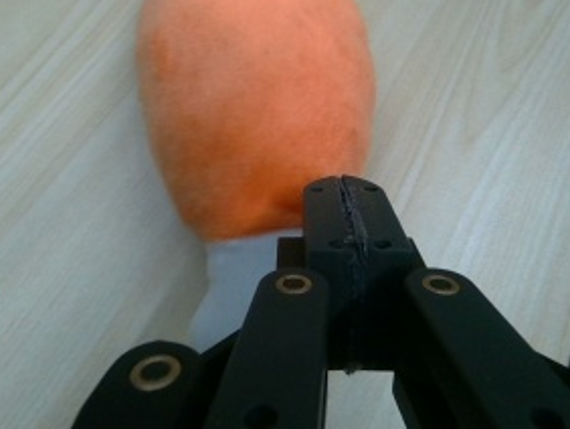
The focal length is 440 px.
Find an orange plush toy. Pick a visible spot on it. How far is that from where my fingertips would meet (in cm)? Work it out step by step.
Where the fingertips would meet: at (338, 215), depth ≈ 11.4 cm
Orange plush toy: at (255, 61), depth ≈ 12.1 cm
Forward = object depth − fingertip depth = 12.1 − 11.4 = 0.7 cm
Right of the fingertips ≈ -2.2 cm
Down from the fingertips ≈ -4.2 cm
Straight-line distance = √(forward² + right² + down²) = √(0.7² + (-2.2)² + (-4.2)²) = 4.8 cm
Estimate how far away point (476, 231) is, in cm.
16.2
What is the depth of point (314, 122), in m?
0.125
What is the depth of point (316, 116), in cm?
12.5
